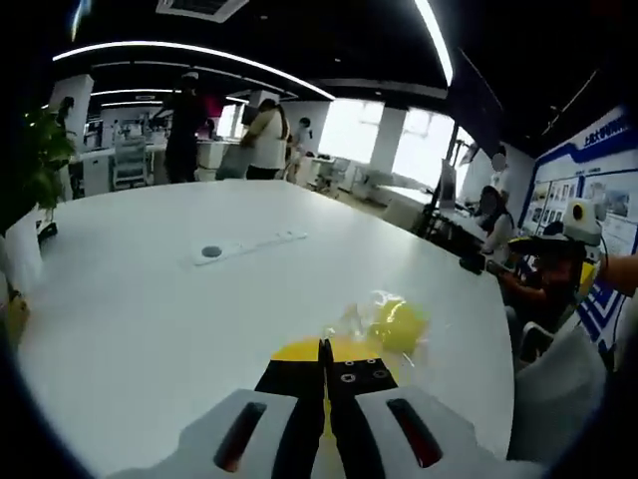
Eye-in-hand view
Operator: How far does the camera sit from the table @ (x=150, y=319)? Report lengths in m.
Robot: ~0.19 m
Operator: between point (x=350, y=115) and the round block @ (x=399, y=324) which is further from camera
Robot: Point (x=350, y=115)
Operator: Camera distance of point (x=303, y=109)? Report lengths in m.
Robot: ~5.61 m
Operator: Is point (x=184, y=172) nearer to the camera than point (x=228, y=135), or the other way round?
Robot: Point (x=184, y=172)
Operator: Which one is less deep in the scene, point (x=478, y=188) or point (x=286, y=194)?
Robot: Point (x=286, y=194)
Operator: Tell me the distance between point (x=478, y=188) and the round block @ (x=399, y=324). Report lengths in m.
Robot: ~4.66 m
Operator: How far into the scene is point (x=395, y=163), counting from the camera? Report lengths in m.
Robot: ~4.55 m
